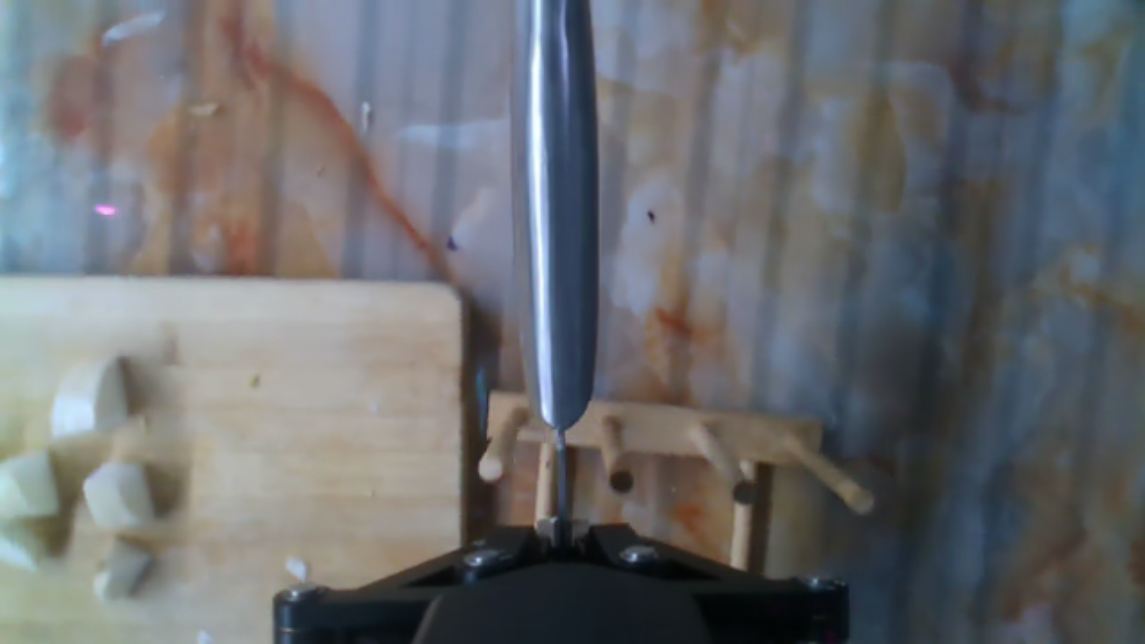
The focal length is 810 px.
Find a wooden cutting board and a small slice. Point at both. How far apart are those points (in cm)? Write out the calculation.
Wooden cutting board: at (292, 435), depth ≈ 37.0 cm
Small slice: at (117, 492), depth ≈ 35.0 cm
Gap in the image plane ≈ 7.1 cm
Depth gap = 37.0 - 35.0 = 2.0 cm
Straight-line distance = √(gap in the image plane² + depth gap²) = √(7.1² + 2.0²) = 7.4 cm
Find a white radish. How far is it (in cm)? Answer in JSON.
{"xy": [90, 408], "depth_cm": 34.0}
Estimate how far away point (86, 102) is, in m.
0.376
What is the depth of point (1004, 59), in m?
0.380
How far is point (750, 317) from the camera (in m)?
0.387
